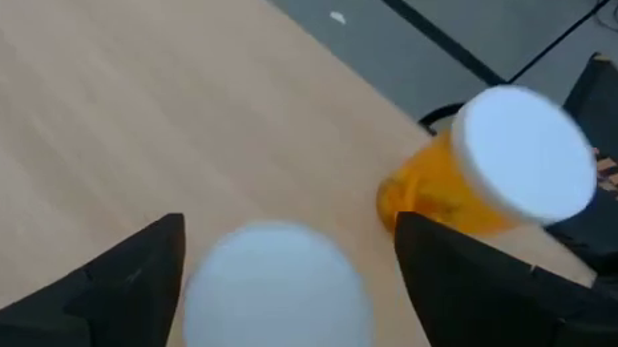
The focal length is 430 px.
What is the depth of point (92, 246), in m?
0.159
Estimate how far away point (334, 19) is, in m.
1.442
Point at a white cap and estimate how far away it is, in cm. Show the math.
Pixel: (521, 150)
Edges: (470, 101), (580, 211)
Size in the image = sqrt((580 - 470)^2 + (211 - 101)^2) = 156 px
Real size ≈ 4.5 cm
Depth = focal length * real size / size in the image = 430 * 4.5 / 156 = 12.4 cm
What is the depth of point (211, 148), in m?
0.184
